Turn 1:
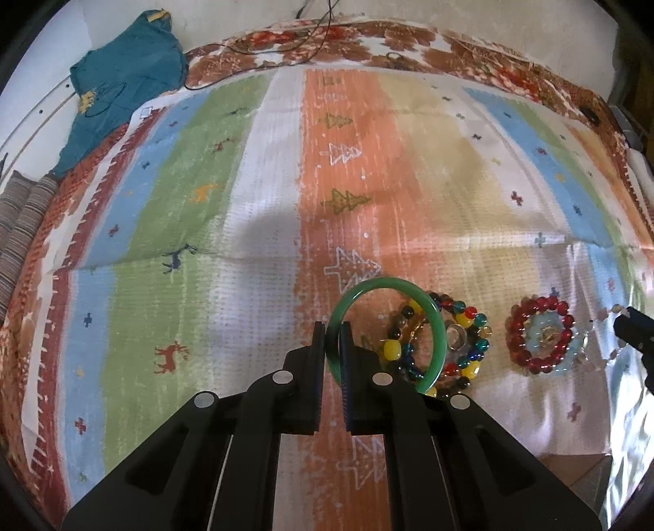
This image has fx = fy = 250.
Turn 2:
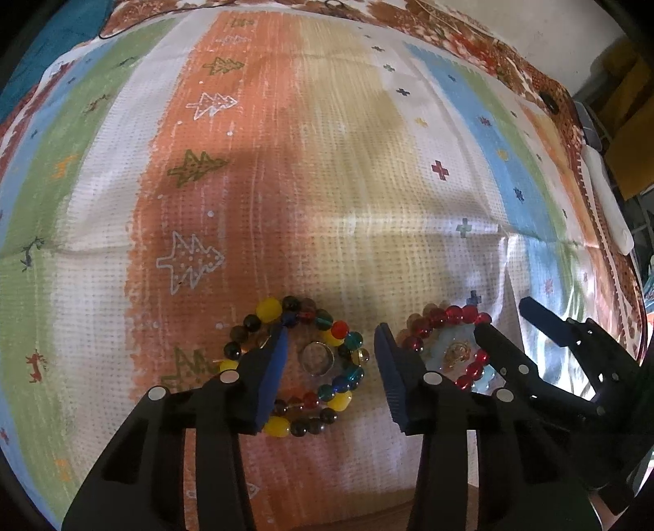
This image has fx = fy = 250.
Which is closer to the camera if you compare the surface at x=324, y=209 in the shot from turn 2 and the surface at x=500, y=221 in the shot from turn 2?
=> From the camera's viewpoint, the closer of the surface at x=324, y=209 in the shot from turn 2 and the surface at x=500, y=221 in the shot from turn 2 is the surface at x=324, y=209 in the shot from turn 2.
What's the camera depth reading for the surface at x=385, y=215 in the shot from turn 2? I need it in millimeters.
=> The z-distance from the camera to the surface at x=385, y=215 in the shot from turn 2 is 162 millimetres.
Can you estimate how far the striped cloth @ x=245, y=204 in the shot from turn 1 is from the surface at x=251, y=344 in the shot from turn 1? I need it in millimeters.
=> The straight-line distance between the surface at x=251, y=344 in the shot from turn 1 and the striped cloth @ x=245, y=204 in the shot from turn 1 is 124 millimetres.
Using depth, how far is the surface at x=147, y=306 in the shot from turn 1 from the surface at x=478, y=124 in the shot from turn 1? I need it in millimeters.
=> The distance separating the surface at x=147, y=306 in the shot from turn 1 and the surface at x=478, y=124 in the shot from turn 1 is roughly 465 millimetres.
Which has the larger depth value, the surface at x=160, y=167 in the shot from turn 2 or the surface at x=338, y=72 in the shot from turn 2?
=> In terms of distance to the camera, between the surface at x=160, y=167 in the shot from turn 2 and the surface at x=338, y=72 in the shot from turn 2 the larger belongs to the surface at x=338, y=72 in the shot from turn 2.
